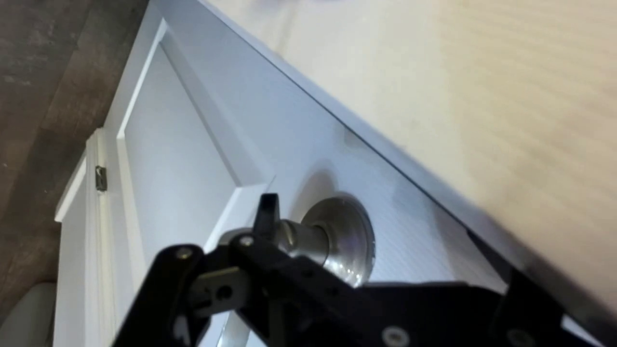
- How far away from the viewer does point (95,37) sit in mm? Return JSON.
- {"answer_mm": 896}
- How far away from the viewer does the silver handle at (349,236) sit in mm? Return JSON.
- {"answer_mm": 208}
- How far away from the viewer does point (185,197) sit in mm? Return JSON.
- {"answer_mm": 438}
